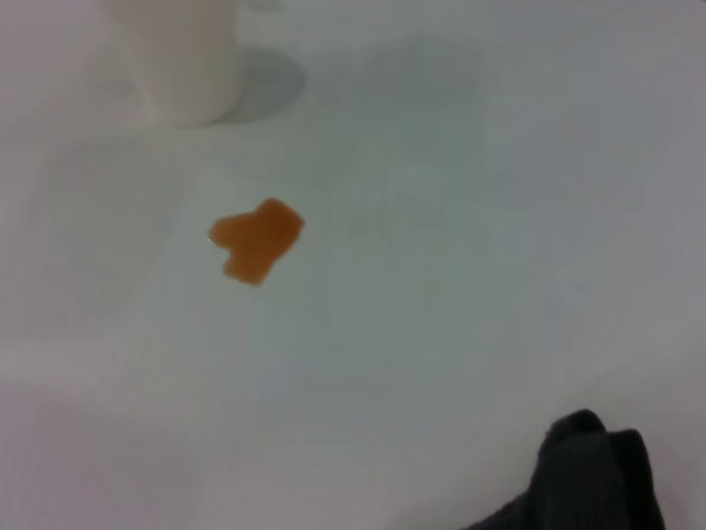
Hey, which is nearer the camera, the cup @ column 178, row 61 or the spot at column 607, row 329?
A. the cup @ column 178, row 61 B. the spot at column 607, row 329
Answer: B.
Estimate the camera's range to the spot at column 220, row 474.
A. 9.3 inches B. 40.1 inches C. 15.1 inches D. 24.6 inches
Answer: A.
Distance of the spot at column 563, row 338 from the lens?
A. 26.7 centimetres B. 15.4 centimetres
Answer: A.
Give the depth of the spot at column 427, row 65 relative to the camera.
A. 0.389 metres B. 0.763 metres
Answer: A.
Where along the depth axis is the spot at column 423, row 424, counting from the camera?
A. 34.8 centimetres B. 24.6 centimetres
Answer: B.
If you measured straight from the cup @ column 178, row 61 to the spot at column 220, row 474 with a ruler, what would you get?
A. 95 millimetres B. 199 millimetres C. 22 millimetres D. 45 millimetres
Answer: B.
